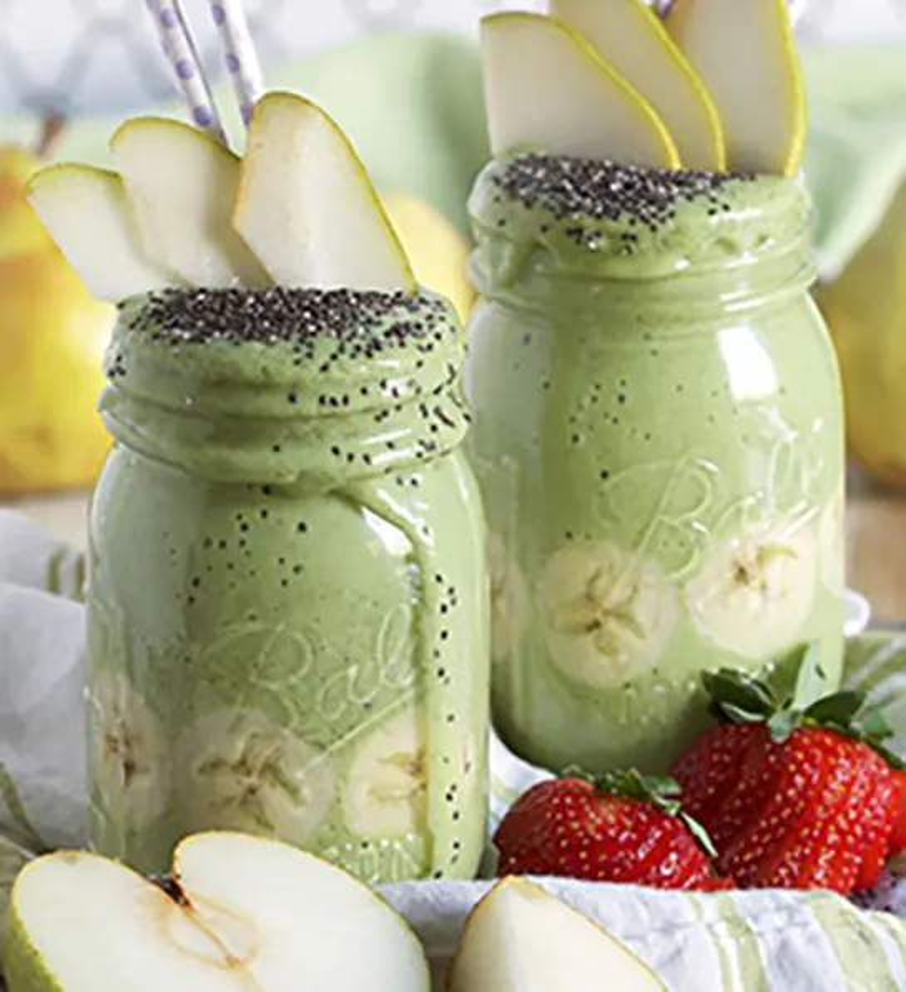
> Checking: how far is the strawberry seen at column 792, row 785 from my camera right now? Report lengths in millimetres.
About 616 mm from the camera.
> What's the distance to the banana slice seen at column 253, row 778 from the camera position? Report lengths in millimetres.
Looks like 569 mm.
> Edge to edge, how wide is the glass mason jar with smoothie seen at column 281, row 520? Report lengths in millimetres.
73 mm wide.
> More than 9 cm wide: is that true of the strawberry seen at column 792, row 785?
No
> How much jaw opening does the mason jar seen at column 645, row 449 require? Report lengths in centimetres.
roughly 8.0 cm
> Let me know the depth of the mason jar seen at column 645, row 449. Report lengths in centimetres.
Looks like 63.2 cm.
